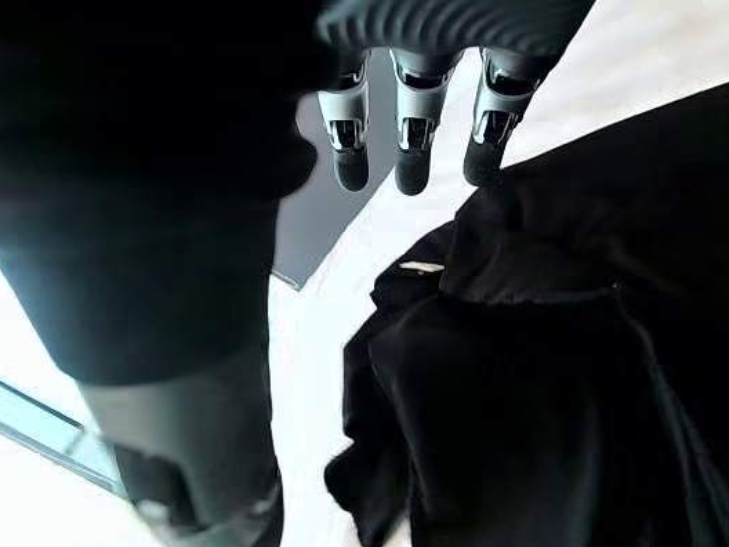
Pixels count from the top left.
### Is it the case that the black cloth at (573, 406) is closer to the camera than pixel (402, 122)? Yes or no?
Yes.

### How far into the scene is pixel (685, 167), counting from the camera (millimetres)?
146 mm.

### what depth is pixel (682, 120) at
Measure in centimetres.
15.5 cm.

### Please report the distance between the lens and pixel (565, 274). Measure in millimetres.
152 mm.

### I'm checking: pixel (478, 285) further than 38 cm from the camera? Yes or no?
No.

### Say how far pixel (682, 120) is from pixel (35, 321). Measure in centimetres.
20.4 cm.

